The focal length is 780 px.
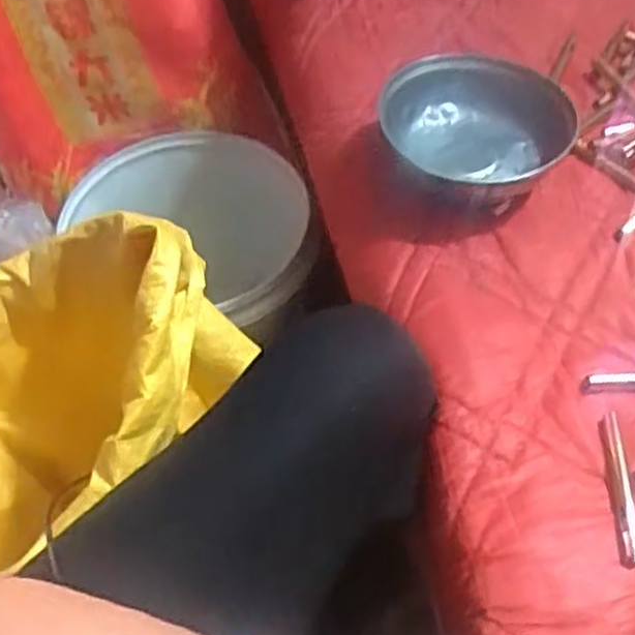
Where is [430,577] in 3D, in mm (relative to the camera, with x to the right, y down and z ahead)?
(63, 143, 427)

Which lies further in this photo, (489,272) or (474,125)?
(474,125)

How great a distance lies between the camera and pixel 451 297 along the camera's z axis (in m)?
0.520

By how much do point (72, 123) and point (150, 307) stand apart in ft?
1.588

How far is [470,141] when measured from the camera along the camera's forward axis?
0.615m

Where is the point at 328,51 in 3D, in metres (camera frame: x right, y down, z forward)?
(0.011, -0.249, 0.721)

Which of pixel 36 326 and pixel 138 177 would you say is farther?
pixel 138 177

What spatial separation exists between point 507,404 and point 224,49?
1.899ft

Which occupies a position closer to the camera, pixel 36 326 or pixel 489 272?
pixel 489 272

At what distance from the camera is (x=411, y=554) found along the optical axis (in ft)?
1.449

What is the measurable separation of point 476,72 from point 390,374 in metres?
0.274

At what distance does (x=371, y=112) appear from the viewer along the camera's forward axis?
2.120ft

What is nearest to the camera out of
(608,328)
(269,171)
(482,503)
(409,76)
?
(482,503)

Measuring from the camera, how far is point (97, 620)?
332mm

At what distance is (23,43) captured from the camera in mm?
816

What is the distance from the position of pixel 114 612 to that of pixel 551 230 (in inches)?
14.89

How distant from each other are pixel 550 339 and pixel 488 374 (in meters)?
0.052

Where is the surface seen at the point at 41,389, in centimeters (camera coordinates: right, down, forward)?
(-23.8, 6.2, 68.8)

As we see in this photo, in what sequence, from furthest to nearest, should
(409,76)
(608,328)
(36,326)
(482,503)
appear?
1. (36,326)
2. (409,76)
3. (608,328)
4. (482,503)

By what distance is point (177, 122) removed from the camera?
3.109 ft

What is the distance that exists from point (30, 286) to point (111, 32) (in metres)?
0.324

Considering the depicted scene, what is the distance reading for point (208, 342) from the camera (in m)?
0.606

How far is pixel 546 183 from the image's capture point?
22.46 inches
